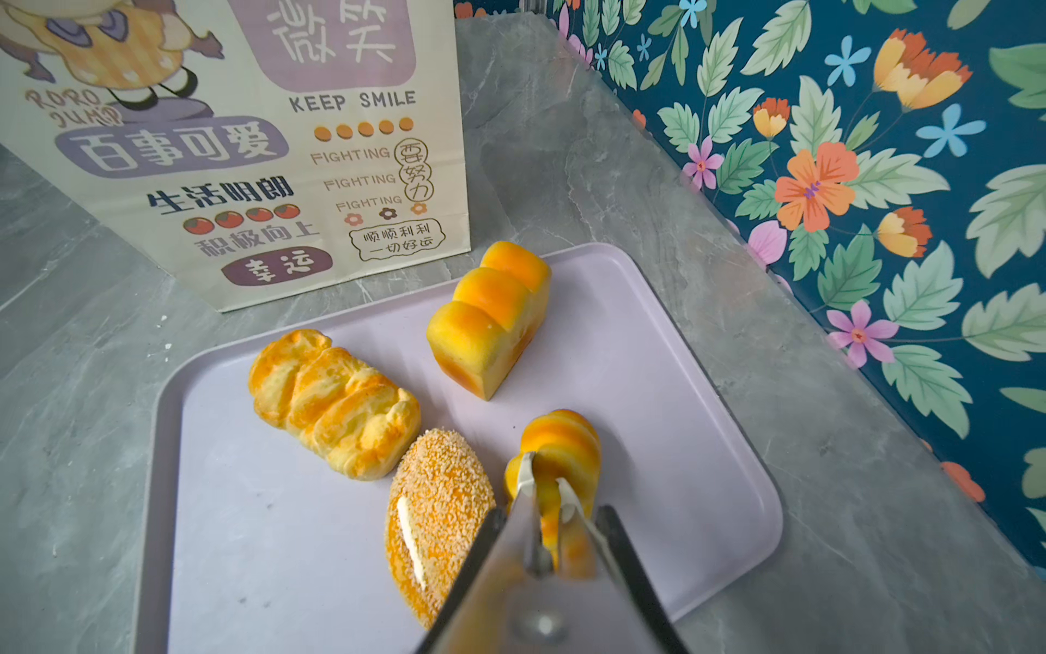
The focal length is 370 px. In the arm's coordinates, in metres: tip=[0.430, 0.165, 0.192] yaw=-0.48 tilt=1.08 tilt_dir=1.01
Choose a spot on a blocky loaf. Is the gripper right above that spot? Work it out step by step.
Blocky loaf: at (490, 317)
Spot straight below the gripper: (542, 527)
Offset right in the image ~ -0.020 m
Offset up in the image ~ 0.127 m
Image right, in the arm's axes = (cos(yaw), sin(yaw)) = (cos(-0.48), sin(-0.48)) = (0.887, -0.462)
Image up, in the arm's axes = (-sin(yaw), cos(yaw)) = (0.462, 0.887)
Move = offset right * image right + offset up * image up = -0.020 * (0.887, -0.462) + 0.127 * (0.462, 0.887) = (0.041, 0.122) m
Target = tip + move = (0.430, 0.165) + (0.041, 0.122) = (0.471, 0.287) m
Length of the move = sqrt(0.041**2 + 0.122**2) = 0.129 m
Lined up (within 0.02 m)? 0.129 >= 0.02, so no
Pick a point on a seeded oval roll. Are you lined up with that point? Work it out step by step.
Seeded oval roll: at (438, 509)
Spot straight below the gripper: (542, 527)
Offset right in the image ~ -0.038 m
Offset up in the image ~ 0.021 m
Image right, in the arm's axes = (cos(yaw), sin(yaw)) = (cos(-0.48), sin(-0.48)) = (0.887, -0.462)
Image up, in the arm's axes = (-sin(yaw), cos(yaw)) = (0.462, 0.887)
Move = offset right * image right + offset up * image up = -0.038 * (0.887, -0.462) + 0.021 * (0.462, 0.887) = (-0.024, 0.036) m
Target = tip + move = (0.430, 0.165) + (-0.024, 0.036) = (0.406, 0.201) m
Length of the move = sqrt((-0.024)**2 + 0.036**2) = 0.043 m
Lined up (within 0.02 m)? 0.043 >= 0.02, so no
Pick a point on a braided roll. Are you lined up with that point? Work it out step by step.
Braided roll: at (334, 402)
Spot straight below the gripper: (542, 527)
Offset right in the image ~ -0.114 m
Offset up in the image ~ 0.078 m
Image right, in the arm's axes = (cos(yaw), sin(yaw)) = (cos(-0.48), sin(-0.48)) = (0.887, -0.462)
Image up, in the arm's axes = (-sin(yaw), cos(yaw)) = (0.462, 0.887)
Move = offset right * image right + offset up * image up = -0.114 * (0.887, -0.462) + 0.078 * (0.462, 0.887) = (-0.065, 0.122) m
Target = tip + move = (0.430, 0.165) + (-0.065, 0.122) = (0.365, 0.287) m
Length of the move = sqrt((-0.065)**2 + 0.122**2) = 0.138 m
Lined up (within 0.02 m)? 0.138 >= 0.02, so no
